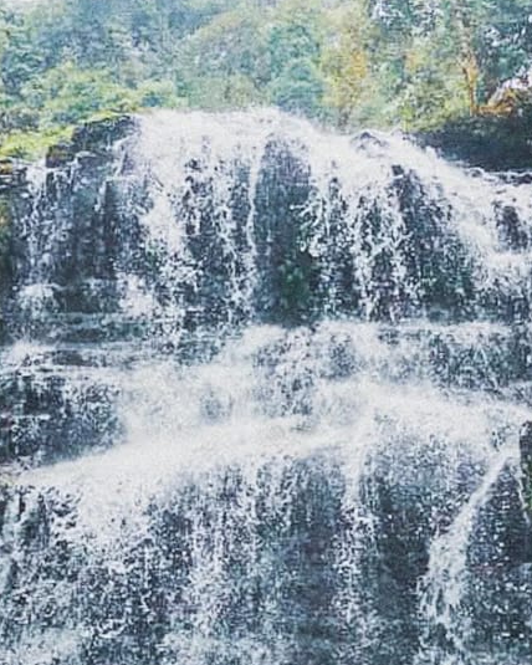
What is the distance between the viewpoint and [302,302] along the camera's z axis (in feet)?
41.9

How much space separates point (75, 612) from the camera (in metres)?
9.12

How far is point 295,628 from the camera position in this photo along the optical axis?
8798 mm

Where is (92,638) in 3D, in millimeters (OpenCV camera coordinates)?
(-1554, 2752, 8946)

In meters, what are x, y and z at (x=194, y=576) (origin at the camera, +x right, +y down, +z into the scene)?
(-0.66, 2.27, 9.17)

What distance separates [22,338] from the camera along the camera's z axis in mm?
12295

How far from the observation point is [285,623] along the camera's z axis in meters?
8.84

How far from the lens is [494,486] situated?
919 centimetres

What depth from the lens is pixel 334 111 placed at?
26.0 metres

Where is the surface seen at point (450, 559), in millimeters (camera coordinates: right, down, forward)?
(1713, 2093, 8931)

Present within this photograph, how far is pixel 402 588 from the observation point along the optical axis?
890 cm

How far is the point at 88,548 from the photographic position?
943 centimetres

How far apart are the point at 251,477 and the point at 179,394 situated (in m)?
2.10

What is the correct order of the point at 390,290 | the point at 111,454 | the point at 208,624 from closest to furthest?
the point at 208,624
the point at 111,454
the point at 390,290

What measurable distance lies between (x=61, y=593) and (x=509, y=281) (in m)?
6.58

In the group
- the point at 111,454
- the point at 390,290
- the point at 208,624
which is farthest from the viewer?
the point at 390,290

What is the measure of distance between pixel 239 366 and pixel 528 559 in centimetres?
435

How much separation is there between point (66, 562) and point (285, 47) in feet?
70.2

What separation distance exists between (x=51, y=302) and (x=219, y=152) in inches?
139

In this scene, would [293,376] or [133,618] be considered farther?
[293,376]

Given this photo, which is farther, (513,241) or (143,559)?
(513,241)

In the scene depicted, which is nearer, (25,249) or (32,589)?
(32,589)

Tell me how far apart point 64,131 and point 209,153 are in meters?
4.80
